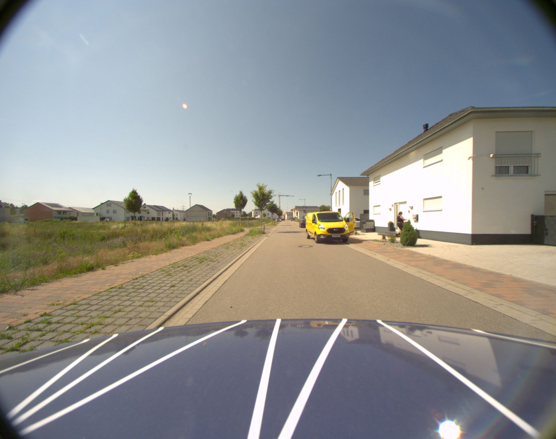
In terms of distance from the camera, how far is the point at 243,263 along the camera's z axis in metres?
7.55

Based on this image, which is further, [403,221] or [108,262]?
[403,221]

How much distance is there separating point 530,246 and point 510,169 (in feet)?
11.5

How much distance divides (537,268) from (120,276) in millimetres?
11887

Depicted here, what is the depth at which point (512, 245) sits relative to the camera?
8709mm

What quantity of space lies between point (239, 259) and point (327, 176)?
55.6ft

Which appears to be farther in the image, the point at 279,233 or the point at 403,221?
the point at 279,233

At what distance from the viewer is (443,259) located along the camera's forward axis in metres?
7.06

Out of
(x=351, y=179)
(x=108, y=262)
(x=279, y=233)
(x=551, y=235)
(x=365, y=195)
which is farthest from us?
(x=351, y=179)

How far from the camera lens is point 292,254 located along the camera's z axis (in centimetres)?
922

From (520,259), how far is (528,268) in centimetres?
143

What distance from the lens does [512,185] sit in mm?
8636

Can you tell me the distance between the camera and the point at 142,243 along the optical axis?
11559 millimetres

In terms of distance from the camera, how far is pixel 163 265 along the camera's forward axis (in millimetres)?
6944

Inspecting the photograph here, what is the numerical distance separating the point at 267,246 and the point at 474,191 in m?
10.5

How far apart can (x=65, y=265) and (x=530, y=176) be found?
18133mm

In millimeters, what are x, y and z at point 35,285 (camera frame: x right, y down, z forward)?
(-5601, 1470, 4490)

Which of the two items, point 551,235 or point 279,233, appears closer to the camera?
point 551,235

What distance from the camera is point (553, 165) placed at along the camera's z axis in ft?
28.1

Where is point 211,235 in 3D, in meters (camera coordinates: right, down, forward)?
(-5.22, 1.08, 15.15)

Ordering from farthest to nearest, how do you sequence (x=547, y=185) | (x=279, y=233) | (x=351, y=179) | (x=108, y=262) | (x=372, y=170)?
(x=351, y=179) → (x=279, y=233) → (x=372, y=170) → (x=547, y=185) → (x=108, y=262)

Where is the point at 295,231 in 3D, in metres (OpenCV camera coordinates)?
(2.02, 1.21, 24.43)

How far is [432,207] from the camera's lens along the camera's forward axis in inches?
440
